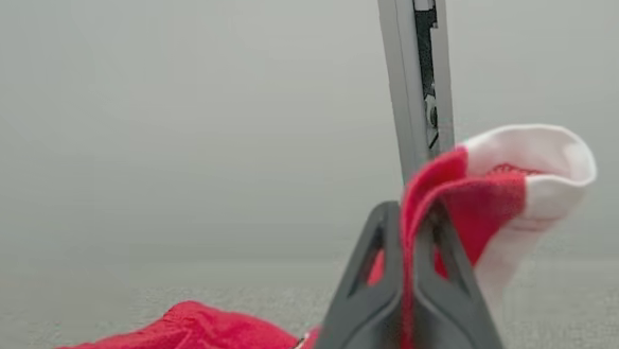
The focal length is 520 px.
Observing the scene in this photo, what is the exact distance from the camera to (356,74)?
571 mm

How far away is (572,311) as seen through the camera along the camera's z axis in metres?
0.276

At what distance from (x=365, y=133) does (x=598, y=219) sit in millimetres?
292

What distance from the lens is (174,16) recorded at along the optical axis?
60.2 cm

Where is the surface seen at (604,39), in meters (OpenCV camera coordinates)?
(0.292, -0.135, 0.480)

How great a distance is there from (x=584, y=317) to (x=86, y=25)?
0.597m

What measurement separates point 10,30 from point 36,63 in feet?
0.147

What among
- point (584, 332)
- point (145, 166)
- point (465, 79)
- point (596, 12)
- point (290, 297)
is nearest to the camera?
point (584, 332)

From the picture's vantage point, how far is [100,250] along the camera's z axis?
0.790 meters

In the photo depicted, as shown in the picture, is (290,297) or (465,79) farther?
(465,79)

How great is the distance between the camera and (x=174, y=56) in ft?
2.047

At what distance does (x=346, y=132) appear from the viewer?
605 mm

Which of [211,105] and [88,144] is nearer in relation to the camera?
[211,105]

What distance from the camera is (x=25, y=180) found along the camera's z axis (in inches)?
30.33

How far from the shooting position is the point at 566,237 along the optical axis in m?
0.587

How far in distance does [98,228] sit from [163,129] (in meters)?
0.198

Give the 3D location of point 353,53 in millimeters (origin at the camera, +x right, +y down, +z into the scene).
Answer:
(47, -129, 560)

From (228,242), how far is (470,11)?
1.397 ft

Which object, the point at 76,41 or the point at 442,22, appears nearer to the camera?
the point at 442,22

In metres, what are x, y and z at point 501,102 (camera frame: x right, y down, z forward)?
(0.207, -0.078, 0.543)

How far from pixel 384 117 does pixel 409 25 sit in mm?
104

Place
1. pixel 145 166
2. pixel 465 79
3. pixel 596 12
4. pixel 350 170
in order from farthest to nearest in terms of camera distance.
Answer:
pixel 145 166
pixel 350 170
pixel 465 79
pixel 596 12

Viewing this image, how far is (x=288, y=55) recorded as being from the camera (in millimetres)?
583
